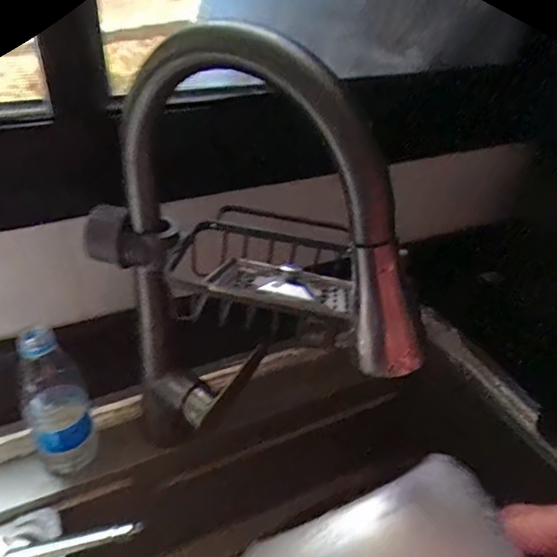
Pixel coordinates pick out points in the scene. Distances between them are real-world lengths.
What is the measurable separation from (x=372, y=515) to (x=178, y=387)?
0.253 meters

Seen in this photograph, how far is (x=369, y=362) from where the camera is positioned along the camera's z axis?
326 mm

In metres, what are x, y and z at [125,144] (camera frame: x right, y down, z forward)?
(-0.116, -0.102, 0.385)

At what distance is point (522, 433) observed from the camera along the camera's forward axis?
0.614m

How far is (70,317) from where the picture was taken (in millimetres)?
686

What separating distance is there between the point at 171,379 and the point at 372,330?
281mm

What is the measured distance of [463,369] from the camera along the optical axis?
694 millimetres

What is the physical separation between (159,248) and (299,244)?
131 millimetres

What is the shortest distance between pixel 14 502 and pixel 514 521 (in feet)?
1.625

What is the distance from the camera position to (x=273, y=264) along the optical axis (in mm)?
499

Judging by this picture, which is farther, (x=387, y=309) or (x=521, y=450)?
(x=521, y=450)

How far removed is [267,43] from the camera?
286 mm

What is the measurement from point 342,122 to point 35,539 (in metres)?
0.488

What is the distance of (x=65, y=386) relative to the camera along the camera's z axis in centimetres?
51.4

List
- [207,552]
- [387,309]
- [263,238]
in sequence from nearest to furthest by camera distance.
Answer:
[387,309] < [263,238] < [207,552]

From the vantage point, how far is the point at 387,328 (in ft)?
1.045

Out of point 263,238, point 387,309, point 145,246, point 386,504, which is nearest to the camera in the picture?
point 387,309

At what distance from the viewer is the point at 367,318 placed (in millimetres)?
318

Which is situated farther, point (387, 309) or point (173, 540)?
point (173, 540)

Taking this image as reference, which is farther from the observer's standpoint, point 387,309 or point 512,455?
point 512,455

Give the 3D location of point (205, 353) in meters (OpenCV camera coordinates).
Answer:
(-0.088, 0.091, 0.610)

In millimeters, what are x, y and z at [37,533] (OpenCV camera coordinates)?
(-238, 252, 500)

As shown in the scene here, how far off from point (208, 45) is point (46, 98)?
217mm
